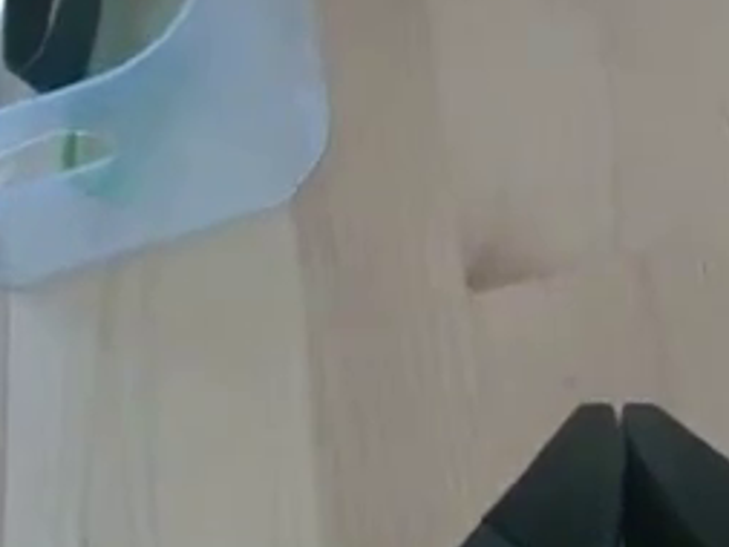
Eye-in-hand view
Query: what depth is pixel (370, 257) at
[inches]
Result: 10.2 inches
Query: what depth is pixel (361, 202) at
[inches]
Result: 10.5 inches
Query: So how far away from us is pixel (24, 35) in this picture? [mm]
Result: 303 millimetres
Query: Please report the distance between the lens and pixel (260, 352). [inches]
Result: 10.3 inches
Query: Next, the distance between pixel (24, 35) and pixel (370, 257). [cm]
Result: 12.9 centimetres
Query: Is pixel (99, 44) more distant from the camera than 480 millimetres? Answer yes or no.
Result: no
